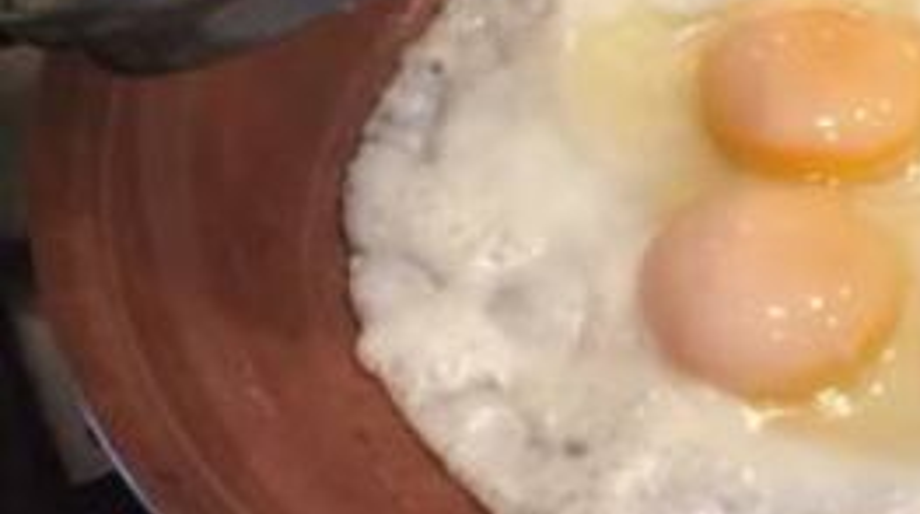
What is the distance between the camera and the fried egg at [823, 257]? 61.1 cm
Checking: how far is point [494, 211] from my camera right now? 62.2 cm
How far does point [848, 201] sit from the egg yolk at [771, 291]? 4.0 cm
